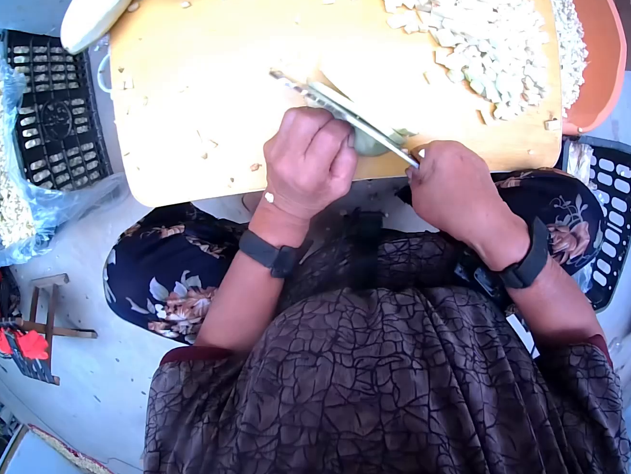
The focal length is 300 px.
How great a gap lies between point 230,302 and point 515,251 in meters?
0.27

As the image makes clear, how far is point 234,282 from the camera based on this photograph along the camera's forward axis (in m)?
0.30

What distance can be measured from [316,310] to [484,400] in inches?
6.30

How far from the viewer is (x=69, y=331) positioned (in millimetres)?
797

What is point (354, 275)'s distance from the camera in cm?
32.7

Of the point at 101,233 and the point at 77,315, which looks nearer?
the point at 101,233

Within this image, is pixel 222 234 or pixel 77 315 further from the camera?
pixel 77 315

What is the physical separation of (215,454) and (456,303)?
23.3 cm

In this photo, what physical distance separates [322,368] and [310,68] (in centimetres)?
28.6

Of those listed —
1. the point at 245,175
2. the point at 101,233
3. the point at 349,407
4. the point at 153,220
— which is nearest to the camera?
the point at 349,407

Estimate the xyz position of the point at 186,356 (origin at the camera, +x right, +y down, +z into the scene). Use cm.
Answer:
(-12.4, 11.4, 24.8)

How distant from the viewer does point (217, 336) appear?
277 mm

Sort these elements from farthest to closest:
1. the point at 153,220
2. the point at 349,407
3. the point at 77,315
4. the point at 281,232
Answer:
the point at 77,315
the point at 153,220
the point at 281,232
the point at 349,407

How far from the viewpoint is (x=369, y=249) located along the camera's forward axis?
349mm

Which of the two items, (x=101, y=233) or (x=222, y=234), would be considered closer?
(x=222, y=234)

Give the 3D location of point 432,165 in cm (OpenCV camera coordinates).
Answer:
(9.5, -5.9, 22.4)

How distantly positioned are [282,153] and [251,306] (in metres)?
0.15

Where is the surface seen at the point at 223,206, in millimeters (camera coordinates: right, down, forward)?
(-214, -71, 657)

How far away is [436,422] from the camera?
0.490 feet

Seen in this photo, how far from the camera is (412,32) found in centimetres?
25.6

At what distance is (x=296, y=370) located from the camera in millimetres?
208

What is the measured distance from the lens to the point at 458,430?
14.1 centimetres

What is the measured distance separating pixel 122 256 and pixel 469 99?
0.43 m
